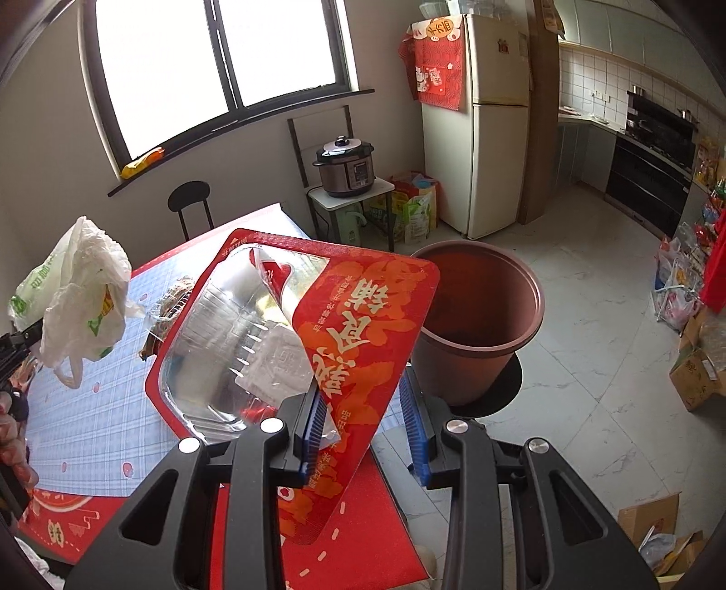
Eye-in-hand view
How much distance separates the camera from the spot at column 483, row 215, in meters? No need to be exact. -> 1.52 m
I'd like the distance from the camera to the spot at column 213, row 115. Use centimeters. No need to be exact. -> 112 cm
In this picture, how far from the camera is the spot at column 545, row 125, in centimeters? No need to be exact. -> 123 cm
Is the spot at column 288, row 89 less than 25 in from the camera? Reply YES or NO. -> NO
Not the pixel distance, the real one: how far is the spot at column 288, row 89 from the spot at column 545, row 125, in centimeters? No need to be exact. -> 161 cm
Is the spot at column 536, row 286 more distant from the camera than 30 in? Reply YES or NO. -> NO
